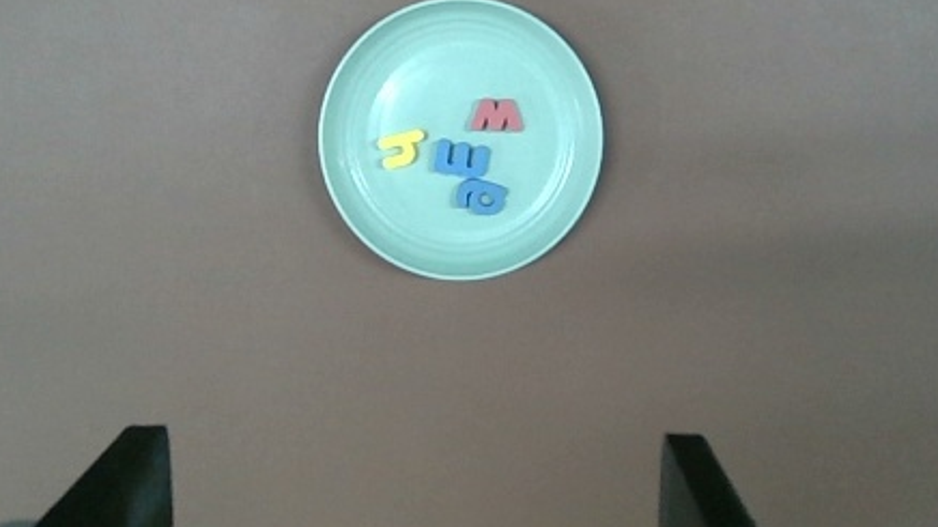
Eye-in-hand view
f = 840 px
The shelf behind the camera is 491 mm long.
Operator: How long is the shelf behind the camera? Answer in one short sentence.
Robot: The shelf is 491 mm long.
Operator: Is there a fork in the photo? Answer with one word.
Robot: No
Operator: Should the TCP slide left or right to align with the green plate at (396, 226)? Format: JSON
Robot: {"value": "left"}
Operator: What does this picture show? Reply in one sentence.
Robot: A light turquoise plate holding four colourful letter-shaped pieces sits on a plain brownish surface, with two dark gripper fingers at the bottom corners.
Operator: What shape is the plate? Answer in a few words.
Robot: Round, like a circle
